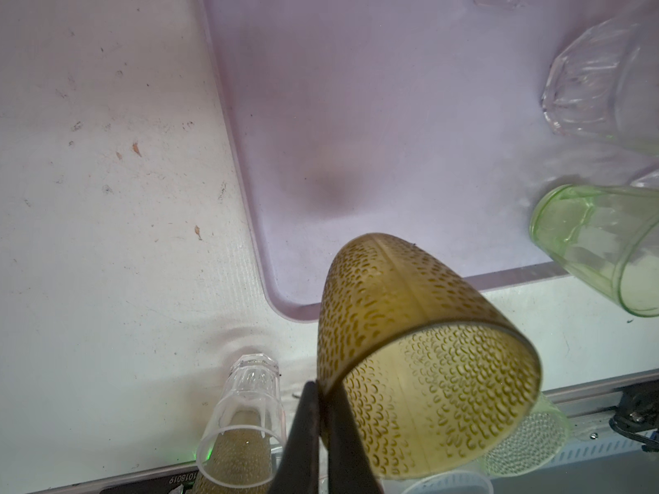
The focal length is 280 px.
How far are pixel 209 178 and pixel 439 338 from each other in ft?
0.552

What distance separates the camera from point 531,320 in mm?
281

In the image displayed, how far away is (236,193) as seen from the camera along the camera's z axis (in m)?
0.195

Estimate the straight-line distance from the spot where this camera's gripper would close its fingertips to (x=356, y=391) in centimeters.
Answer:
3.1

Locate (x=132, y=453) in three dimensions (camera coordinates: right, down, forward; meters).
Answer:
(-0.202, 0.197, 0.278)

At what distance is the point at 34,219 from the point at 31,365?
12.7 centimetres

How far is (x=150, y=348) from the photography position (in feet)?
0.768

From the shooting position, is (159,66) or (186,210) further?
(186,210)

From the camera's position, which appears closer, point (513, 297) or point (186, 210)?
point (186, 210)

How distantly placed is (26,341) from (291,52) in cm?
29.2

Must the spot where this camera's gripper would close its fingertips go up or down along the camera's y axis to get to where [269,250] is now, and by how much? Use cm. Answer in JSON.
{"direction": "up", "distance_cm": 4.7}

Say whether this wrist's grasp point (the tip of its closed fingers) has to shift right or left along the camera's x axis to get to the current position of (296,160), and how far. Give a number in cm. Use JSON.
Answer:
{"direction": "left", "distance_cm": 1.9}

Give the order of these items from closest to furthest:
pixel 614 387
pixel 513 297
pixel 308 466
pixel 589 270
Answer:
pixel 308 466 < pixel 589 270 < pixel 513 297 < pixel 614 387

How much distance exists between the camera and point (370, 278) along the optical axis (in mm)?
99

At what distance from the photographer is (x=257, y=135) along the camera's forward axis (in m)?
0.181

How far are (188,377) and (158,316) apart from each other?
67mm

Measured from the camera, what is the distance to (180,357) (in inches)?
9.54

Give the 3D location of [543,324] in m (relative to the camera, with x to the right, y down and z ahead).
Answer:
(0.213, 0.073, 0.286)

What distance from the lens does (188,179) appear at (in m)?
0.188

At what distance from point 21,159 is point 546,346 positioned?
46.7 cm

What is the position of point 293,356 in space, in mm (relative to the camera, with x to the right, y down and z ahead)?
(-34, 96, 260)

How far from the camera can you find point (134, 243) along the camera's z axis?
19.9 cm

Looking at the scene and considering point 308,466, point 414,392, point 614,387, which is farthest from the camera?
point 614,387

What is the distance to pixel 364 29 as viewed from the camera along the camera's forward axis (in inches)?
6.58

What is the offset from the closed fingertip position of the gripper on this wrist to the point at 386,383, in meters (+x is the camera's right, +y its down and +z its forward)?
(0.030, 0.007, 0.031)

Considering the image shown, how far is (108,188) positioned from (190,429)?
0.230 meters

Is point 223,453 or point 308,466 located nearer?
point 308,466
